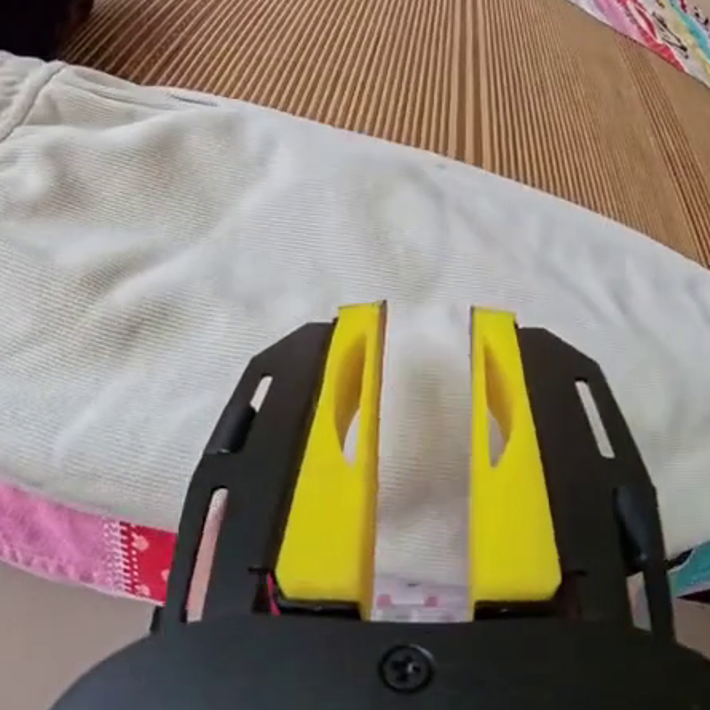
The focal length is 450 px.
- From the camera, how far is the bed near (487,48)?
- 20.8in
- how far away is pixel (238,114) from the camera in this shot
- 11.8in
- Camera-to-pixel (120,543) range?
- 9.7in
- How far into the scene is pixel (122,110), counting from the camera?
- 11.2in
